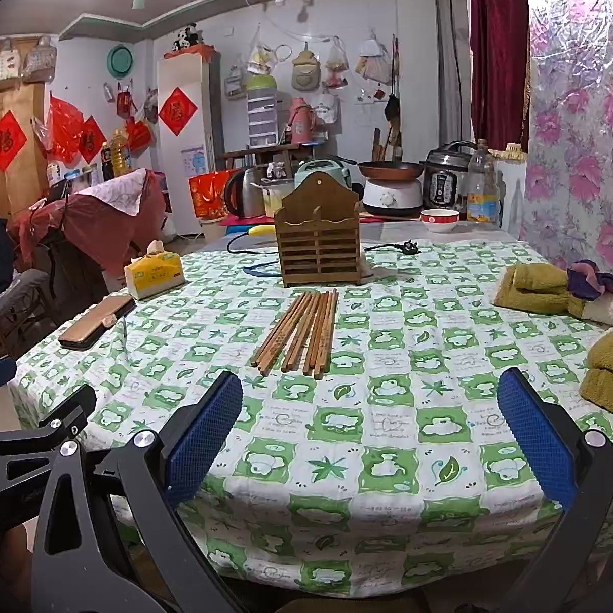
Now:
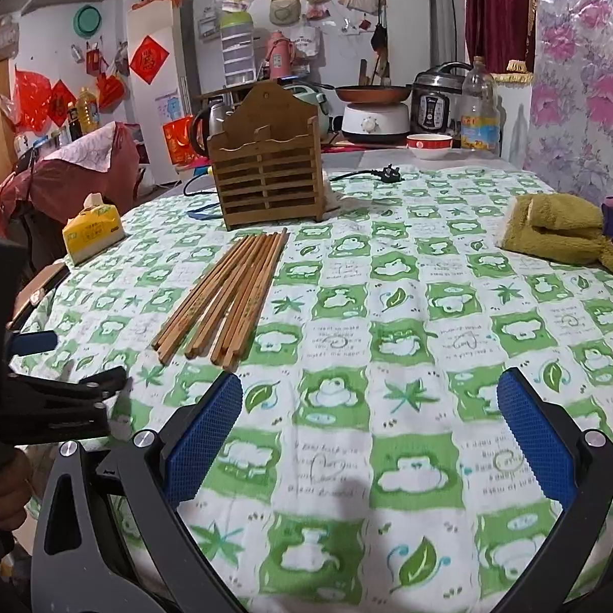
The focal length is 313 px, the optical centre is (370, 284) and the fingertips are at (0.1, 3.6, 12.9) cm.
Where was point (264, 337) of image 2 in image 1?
[338, 359]
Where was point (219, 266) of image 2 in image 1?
[289, 313]
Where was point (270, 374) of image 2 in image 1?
[347, 379]
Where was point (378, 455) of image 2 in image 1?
[420, 417]
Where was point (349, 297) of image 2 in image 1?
[392, 336]
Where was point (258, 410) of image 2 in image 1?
[343, 398]
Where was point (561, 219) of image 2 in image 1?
[536, 282]
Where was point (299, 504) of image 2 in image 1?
[378, 442]
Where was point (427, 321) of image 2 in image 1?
[444, 350]
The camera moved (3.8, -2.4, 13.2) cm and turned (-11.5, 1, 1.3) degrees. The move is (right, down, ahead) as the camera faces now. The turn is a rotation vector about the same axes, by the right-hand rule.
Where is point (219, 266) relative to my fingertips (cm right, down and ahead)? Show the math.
Same point in image 1: (289, 313)
Lens distortion: too large to triangulate
Depth: about 31.2 cm
Right of the camera: about -16.5 cm
Down from the camera: about -2.0 cm
Offset = (right, down, depth) - fingertips = (-16.5, -2.0, 31.2) - (0.1, 3.6, 12.9) = (-16.6, -5.6, 18.3) cm
Between the fingers? no
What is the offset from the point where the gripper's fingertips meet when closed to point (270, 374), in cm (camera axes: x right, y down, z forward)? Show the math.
Same point in image 1: (347, 379)
Lens distortion: too large to triangulate
Depth: about 19.0 cm
Right of the camera: about -6.6 cm
Down from the camera: about 5.8 cm
Offset = (right, down, depth) - fingertips = (-6.6, 5.8, 19.0) - (0.1, 3.6, 12.9) = (-6.7, 2.2, 6.1) cm
Between the fingers? no
